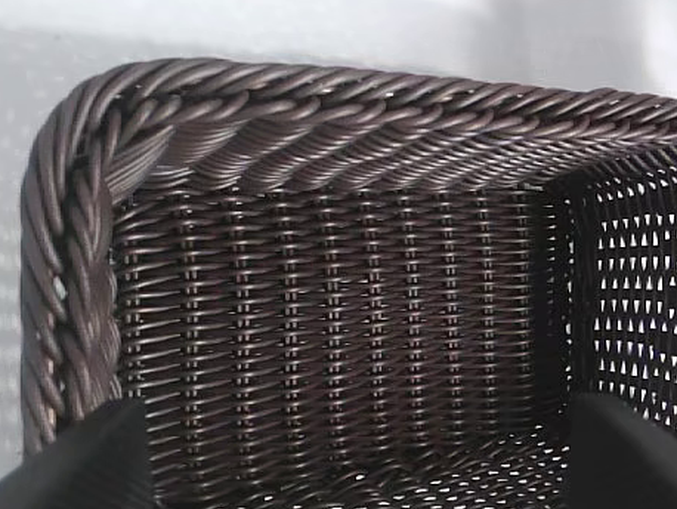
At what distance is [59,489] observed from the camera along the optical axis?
0.09 metres

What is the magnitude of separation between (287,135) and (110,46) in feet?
0.31

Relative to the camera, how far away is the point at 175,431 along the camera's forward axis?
278 mm

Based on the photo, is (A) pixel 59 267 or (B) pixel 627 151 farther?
(B) pixel 627 151

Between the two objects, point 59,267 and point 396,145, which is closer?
point 59,267

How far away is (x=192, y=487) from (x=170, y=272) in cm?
8.0

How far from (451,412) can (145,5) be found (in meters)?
0.21

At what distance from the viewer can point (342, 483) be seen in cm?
30.7

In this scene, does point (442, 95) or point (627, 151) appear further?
point (627, 151)

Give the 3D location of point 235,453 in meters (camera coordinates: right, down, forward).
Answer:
(-0.039, 0.075, 0.290)

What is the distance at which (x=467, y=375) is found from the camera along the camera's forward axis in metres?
0.34

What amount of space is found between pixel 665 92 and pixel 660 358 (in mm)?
156

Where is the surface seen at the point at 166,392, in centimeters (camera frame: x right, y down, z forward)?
(-6.2, 5.0, 27.6)

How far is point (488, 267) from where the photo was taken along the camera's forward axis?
1.124ft

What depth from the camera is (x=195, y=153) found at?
230 mm

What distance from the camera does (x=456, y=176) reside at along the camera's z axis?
306 mm

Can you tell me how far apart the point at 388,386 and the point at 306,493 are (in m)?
0.06

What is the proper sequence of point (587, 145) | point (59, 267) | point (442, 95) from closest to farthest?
1. point (59, 267)
2. point (442, 95)
3. point (587, 145)

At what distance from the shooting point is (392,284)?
1.046ft

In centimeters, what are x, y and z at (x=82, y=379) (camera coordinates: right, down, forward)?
(-5.8, 2.8, 17.5)

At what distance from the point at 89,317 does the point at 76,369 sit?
12 mm

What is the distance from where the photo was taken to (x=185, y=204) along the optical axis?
0.28m

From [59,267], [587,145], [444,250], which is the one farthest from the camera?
[444,250]
